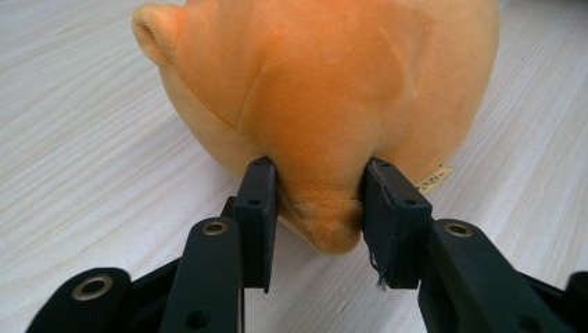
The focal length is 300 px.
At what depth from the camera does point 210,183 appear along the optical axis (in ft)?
0.54

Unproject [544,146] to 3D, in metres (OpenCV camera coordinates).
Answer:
(0.153, -0.012, 0.183)

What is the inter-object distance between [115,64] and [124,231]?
13.5 centimetres

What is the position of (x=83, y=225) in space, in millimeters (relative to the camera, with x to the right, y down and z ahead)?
(-106, 30, 151)

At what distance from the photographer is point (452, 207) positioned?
0.524 ft

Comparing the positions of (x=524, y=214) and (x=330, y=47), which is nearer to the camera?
(x=330, y=47)

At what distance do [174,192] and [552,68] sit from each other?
27.9 centimetres

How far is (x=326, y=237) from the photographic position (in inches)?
3.77

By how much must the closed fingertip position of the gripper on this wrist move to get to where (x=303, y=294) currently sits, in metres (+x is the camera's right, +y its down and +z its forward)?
(-0.006, 0.050, 0.021)

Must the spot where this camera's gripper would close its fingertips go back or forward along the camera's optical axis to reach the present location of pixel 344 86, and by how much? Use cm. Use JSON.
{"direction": "back", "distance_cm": 1.8}

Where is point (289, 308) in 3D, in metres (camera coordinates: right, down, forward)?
(-0.002, 0.062, 0.132)

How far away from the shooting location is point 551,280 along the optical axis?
140mm

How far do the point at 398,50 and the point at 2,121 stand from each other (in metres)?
0.23

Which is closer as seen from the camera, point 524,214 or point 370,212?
point 370,212

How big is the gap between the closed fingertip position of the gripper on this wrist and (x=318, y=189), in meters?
0.02

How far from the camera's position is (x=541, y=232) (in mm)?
153

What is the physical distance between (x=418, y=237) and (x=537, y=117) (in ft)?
0.60

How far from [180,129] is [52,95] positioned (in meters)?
0.10

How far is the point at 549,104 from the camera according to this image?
0.20 metres

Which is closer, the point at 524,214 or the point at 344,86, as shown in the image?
the point at 344,86

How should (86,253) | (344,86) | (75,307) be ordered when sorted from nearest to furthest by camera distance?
(75,307)
(344,86)
(86,253)

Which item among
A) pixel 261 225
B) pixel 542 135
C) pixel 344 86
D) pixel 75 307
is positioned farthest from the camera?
pixel 542 135

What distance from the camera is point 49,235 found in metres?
0.15

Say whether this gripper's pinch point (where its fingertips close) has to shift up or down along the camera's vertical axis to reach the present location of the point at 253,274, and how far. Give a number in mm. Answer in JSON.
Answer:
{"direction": "down", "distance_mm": 20}

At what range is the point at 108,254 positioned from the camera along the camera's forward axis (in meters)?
0.14

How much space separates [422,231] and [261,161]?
5.1 cm

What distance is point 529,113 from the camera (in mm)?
198
